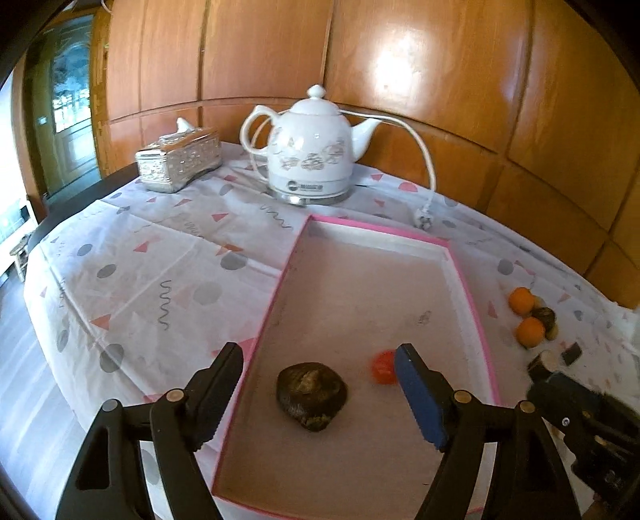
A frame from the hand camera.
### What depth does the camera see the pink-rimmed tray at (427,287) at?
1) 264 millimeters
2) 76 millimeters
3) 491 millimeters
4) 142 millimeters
1

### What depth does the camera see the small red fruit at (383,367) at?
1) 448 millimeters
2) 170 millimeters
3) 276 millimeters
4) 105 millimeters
2

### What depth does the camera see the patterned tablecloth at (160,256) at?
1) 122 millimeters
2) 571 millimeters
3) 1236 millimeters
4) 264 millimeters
4

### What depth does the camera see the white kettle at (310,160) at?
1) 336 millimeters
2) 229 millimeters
1

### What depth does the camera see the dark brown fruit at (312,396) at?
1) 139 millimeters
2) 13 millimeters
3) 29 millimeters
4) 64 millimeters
1

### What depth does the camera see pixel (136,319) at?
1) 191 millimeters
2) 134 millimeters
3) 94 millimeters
1

